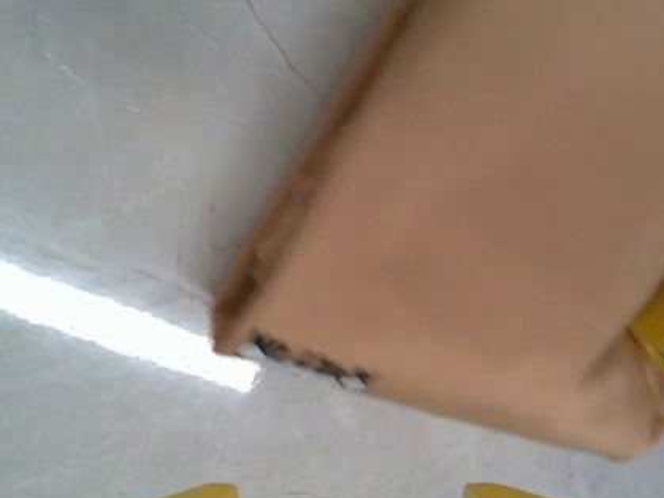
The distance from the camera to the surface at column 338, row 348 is 20.3 cm.
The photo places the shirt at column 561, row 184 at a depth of 20.8 cm.
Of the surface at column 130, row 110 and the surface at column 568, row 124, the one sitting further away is the surface at column 568, row 124.
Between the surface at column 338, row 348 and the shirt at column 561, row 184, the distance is 9.2 cm.
